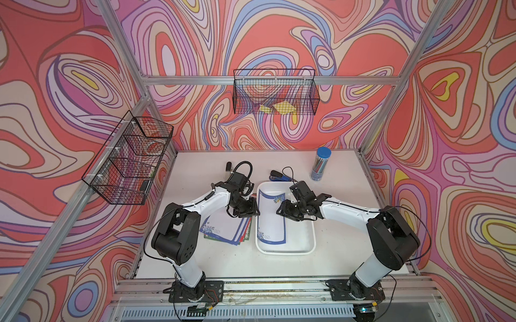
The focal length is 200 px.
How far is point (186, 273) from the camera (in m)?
0.564
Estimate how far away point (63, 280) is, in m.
0.565
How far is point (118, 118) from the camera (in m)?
0.761
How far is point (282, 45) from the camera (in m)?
0.833
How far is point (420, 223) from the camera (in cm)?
82.6
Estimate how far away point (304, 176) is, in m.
1.097
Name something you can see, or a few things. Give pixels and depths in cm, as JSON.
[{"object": "aluminium base rail", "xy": [160, 300], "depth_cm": 72.9}, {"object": "yellow sticky note small", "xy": [267, 110], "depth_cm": 85.0}, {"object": "blue lid pen tube", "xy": [323, 154], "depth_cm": 94.4}, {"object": "yellow sticky note large", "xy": [284, 107], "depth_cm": 92.5}]
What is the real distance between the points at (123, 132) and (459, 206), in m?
1.229
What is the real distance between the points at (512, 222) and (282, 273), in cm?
70.4
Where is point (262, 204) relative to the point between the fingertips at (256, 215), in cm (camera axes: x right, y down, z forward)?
3.2, -3.6, 9.4
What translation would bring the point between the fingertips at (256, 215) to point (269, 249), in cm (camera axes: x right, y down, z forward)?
6.1, 14.3, -2.4
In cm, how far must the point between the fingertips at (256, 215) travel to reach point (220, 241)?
19.3
